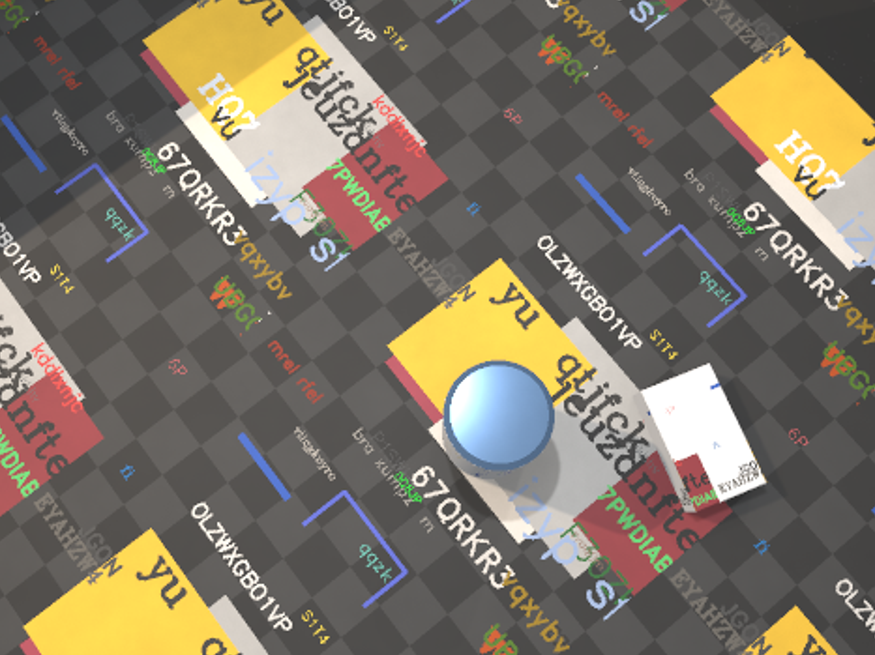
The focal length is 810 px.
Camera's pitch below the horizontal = 77°
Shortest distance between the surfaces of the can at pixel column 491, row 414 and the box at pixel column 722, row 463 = 8 cm
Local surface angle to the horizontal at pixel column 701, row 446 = 0°
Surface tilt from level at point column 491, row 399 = 0°
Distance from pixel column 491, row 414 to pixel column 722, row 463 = 19 cm
